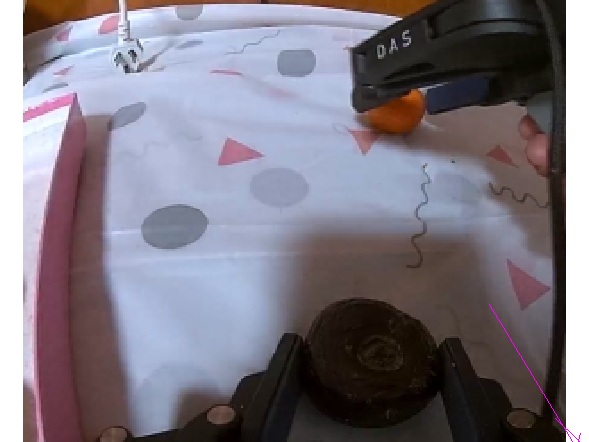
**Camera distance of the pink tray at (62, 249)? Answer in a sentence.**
Looking through the camera, the pink tray at (62, 249) is about 0.133 m away.

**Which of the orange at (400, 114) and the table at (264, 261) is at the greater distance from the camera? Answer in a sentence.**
Comparing how far the orange at (400, 114) and the table at (264, 261) are from the camera, the farther is the orange.

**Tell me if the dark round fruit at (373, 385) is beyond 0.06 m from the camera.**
yes

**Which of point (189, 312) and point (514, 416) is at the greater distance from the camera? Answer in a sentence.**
In this photo, of point (189, 312) and point (514, 416), the more distant one is point (189, 312).

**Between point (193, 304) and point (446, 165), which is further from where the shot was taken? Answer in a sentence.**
Between point (446, 165) and point (193, 304), the greater distance from the camera belongs to point (446, 165).

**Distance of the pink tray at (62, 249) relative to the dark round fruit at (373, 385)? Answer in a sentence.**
The 3D distance between the dark round fruit at (373, 385) and the pink tray at (62, 249) comes to 0.130 m.

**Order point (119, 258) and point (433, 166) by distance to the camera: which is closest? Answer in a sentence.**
Between point (433, 166) and point (119, 258), the nearer to the camera turns out to be point (119, 258).

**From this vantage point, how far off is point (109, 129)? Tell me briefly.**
The scene depth at point (109, 129) is 0.218 m.

